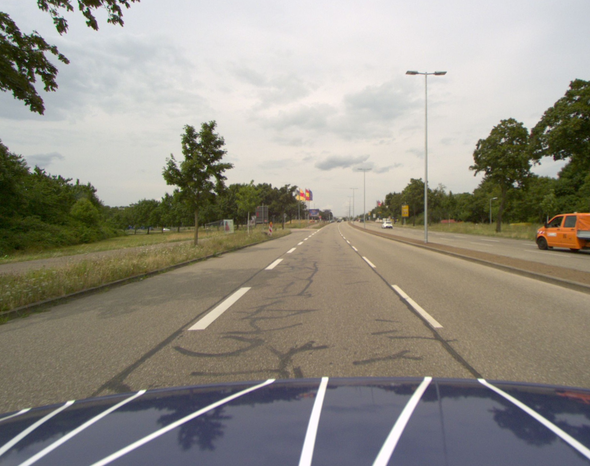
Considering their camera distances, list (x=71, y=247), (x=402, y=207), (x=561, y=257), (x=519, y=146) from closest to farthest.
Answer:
(x=561, y=257) → (x=519, y=146) → (x=71, y=247) → (x=402, y=207)

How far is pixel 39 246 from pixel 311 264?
112 ft

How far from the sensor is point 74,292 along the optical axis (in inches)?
306

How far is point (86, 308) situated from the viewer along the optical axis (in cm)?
713

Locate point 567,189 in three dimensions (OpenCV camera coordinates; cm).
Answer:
(4483, -713, 4521)

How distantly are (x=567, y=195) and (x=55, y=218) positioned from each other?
7752 centimetres

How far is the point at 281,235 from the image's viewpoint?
1466 inches

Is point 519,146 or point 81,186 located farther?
point 81,186

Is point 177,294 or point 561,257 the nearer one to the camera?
point 177,294

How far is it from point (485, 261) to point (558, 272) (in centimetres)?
255

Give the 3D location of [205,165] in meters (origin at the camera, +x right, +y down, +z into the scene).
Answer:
(-4.71, -3.67, 17.13)

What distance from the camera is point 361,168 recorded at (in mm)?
49868

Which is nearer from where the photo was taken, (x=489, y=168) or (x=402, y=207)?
(x=489, y=168)

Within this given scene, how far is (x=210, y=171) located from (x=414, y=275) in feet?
40.3

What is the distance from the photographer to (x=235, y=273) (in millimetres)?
10732

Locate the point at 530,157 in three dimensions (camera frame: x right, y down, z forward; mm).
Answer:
(17756, -5672, 20938)

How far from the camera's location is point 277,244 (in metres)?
23.8

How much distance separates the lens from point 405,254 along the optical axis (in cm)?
1401

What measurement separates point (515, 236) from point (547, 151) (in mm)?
8889

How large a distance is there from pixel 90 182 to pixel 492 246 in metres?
67.4

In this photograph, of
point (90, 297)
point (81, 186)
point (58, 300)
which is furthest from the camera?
point (81, 186)

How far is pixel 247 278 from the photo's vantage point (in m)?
9.76

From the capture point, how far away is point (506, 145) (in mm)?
27768
